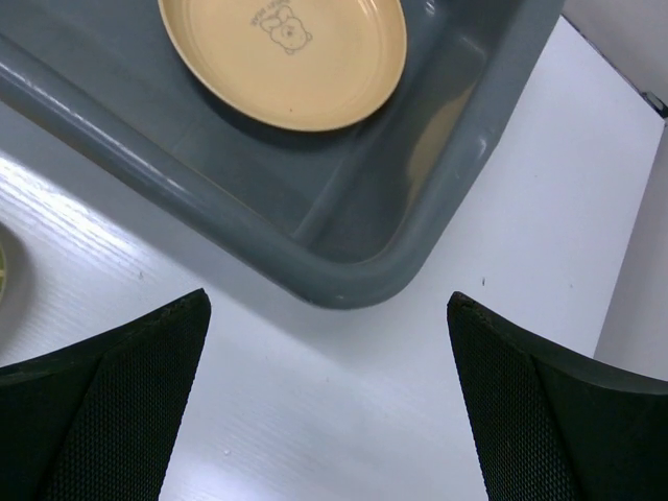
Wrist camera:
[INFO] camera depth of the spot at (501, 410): 0.10 m.
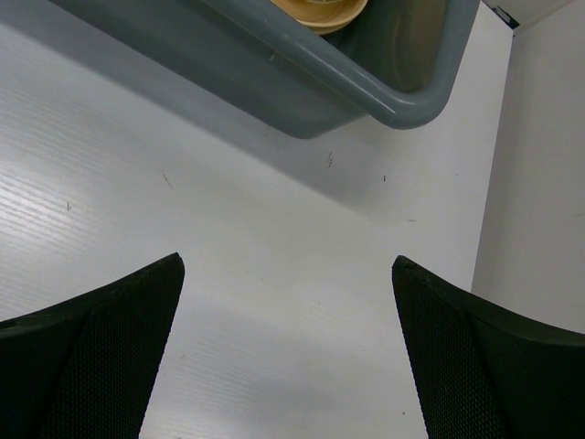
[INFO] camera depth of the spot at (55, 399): 0.07 m.
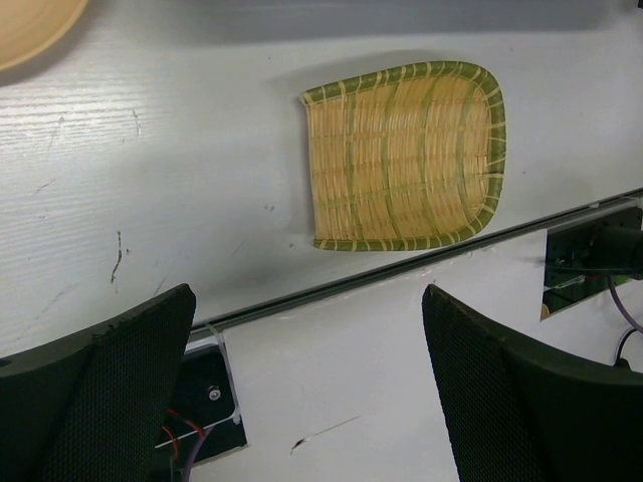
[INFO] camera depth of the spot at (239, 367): 0.35 m.
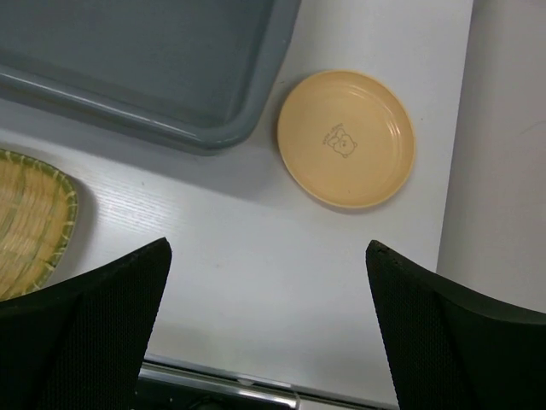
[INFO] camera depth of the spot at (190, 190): 0.43 m.
